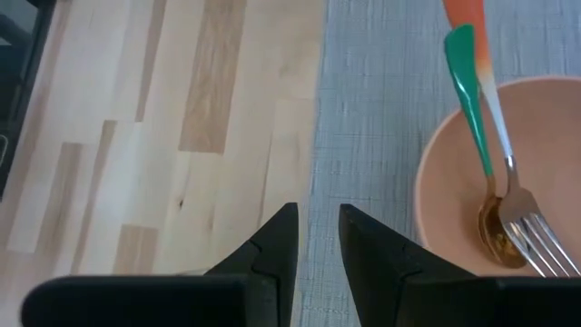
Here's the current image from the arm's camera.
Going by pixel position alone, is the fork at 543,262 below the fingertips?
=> yes
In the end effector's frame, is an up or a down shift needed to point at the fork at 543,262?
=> down
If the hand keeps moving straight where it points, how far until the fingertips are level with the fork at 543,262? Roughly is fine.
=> ~6 cm
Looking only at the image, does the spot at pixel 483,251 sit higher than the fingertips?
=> no
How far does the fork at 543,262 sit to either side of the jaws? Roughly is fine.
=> right: 16 cm
